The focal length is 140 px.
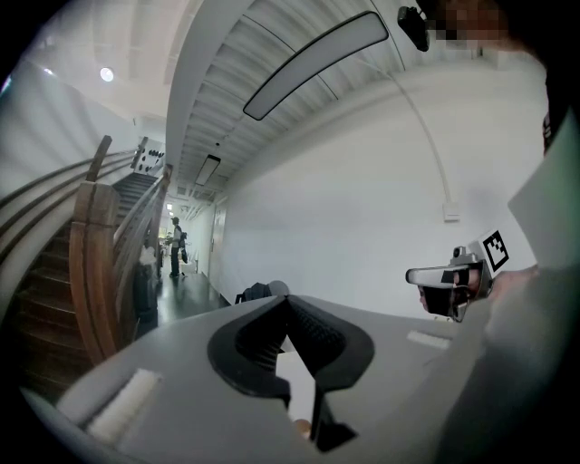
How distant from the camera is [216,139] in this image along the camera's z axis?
1.718 m

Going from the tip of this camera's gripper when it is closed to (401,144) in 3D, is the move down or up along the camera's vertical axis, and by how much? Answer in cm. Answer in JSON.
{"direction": "up", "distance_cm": 60.5}

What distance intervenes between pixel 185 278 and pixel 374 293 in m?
4.164

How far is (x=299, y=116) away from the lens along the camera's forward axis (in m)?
1.343

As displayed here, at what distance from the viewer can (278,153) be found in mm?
1629

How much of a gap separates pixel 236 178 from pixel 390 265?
9.379 ft

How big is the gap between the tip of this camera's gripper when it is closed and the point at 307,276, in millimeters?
1014

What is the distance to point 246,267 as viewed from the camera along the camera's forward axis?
179.2 cm

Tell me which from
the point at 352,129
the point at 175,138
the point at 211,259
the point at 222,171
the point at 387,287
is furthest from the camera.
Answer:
the point at 211,259

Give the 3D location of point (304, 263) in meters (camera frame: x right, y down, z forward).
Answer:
(0.142, 0.278, 1.097)

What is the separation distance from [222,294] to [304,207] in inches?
93.15

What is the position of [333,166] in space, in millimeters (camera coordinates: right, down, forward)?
(376, -515, 1020)

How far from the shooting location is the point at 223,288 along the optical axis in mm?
2364

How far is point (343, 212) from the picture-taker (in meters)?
0.921

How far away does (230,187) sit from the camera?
281.0 centimetres

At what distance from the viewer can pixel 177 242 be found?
3.128m

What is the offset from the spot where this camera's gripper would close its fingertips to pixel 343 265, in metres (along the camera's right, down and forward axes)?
(0.369, 0.185, 0.751)

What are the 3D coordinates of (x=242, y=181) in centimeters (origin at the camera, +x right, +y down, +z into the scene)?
(-82.4, -87.6, 235.4)

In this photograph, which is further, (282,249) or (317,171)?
(282,249)

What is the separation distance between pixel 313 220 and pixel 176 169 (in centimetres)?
297.9

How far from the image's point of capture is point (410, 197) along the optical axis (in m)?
0.609

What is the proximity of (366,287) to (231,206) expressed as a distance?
2556 mm

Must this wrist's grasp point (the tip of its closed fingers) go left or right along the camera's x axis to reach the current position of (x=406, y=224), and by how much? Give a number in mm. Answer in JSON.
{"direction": "right", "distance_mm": 651}

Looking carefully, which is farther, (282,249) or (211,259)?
(211,259)

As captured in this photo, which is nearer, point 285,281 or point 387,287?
point 387,287

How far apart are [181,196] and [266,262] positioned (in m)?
3.830

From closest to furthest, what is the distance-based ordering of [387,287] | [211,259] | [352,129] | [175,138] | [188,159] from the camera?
[387,287]
[352,129]
[175,138]
[188,159]
[211,259]
